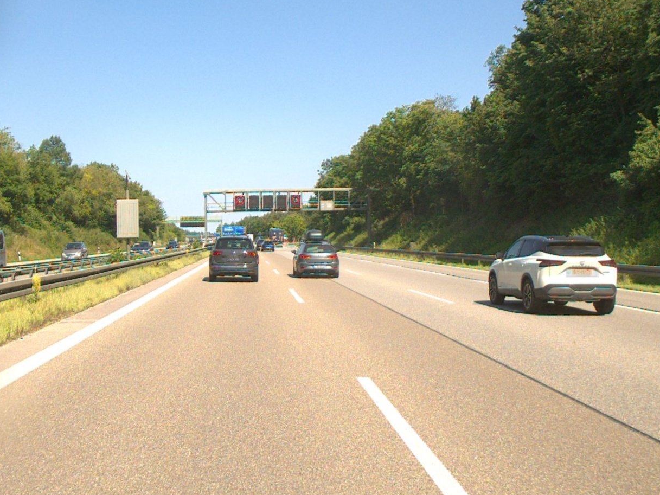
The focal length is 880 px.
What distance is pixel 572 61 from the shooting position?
5123 cm

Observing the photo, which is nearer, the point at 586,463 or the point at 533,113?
the point at 586,463

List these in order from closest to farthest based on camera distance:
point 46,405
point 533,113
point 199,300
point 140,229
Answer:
point 46,405 → point 199,300 → point 140,229 → point 533,113

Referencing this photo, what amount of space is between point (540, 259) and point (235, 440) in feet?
42.8

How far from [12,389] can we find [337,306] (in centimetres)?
1243

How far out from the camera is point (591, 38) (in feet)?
169

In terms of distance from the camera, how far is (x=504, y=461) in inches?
247

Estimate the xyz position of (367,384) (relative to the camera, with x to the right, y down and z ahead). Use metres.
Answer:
(0.40, 1.40, 9.51)

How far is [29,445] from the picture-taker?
6.38 m

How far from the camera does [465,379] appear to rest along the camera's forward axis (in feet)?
32.3

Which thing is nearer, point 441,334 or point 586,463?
point 586,463

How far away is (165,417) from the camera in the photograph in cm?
762

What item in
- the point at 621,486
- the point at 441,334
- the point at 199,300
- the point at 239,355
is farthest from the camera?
the point at 199,300

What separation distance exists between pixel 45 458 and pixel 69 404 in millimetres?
2061

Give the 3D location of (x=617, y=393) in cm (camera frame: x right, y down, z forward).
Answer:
(291, 141, 915)

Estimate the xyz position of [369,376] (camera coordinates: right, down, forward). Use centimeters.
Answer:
(44, 139, 995)

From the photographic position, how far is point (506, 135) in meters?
66.9

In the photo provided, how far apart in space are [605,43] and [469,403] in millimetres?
44401

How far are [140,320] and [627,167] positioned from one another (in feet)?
113

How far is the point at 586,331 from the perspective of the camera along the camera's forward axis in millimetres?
15363

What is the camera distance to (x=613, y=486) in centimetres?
560

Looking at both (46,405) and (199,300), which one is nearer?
(46,405)

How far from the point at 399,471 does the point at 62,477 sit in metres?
2.21
